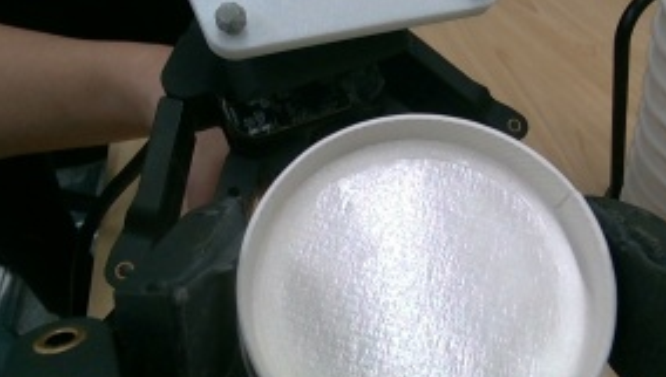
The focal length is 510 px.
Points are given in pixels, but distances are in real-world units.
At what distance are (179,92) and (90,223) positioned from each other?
0.301 m

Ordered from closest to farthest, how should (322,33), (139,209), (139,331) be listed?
(139,331), (322,33), (139,209)

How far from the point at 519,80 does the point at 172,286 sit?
369mm

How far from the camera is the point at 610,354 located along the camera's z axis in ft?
0.277

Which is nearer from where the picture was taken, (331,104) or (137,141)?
(331,104)

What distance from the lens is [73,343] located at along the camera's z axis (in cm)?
6.7

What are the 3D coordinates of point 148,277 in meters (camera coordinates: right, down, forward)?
(-0.025, 0.012, 0.072)

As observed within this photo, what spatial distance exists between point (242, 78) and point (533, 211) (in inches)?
3.03

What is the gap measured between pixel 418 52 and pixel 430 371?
0.386 ft

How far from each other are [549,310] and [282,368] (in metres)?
0.043

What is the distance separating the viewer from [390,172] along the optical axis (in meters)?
0.088

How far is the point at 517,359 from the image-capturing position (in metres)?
0.075

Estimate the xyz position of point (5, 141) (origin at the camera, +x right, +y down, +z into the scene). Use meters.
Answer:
(-0.177, -0.025, 0.290)

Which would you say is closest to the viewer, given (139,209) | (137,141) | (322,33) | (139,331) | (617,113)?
(139,331)

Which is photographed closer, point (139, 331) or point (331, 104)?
point (139, 331)

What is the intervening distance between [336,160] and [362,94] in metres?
0.068

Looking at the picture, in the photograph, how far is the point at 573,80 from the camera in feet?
1.206

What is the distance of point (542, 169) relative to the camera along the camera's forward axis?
3.35 inches

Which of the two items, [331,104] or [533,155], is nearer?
[533,155]

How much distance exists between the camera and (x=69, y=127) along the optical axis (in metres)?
0.282

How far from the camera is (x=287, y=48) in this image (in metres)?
0.101

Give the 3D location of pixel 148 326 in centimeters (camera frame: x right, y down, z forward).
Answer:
(-2.4, 1.8, 6.9)

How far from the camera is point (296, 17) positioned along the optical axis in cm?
9.9
